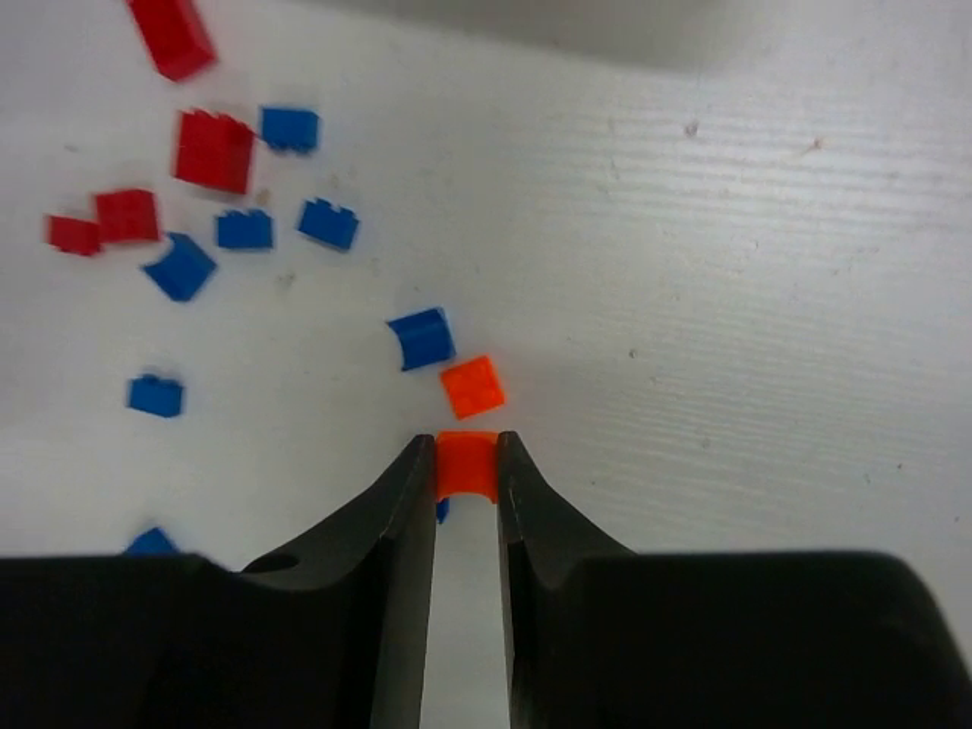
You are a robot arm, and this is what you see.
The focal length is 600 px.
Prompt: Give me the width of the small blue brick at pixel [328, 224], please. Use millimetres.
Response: 11

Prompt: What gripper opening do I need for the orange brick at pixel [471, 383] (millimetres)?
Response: 16

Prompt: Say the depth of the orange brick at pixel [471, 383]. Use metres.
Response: 0.181

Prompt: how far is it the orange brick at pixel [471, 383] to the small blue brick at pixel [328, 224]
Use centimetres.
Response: 6.4

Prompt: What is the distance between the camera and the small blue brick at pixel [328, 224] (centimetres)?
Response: 17.8

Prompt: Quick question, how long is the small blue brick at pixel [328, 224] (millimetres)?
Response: 17

